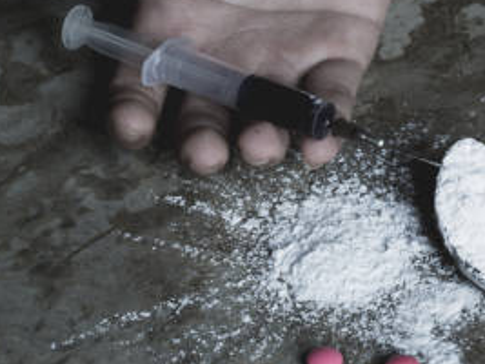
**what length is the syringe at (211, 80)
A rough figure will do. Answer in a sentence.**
It's about 14 centimetres long.

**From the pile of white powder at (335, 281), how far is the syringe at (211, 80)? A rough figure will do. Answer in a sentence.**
It's about 8 centimetres.

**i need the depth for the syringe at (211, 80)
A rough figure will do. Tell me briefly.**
Depth: 51 centimetres.

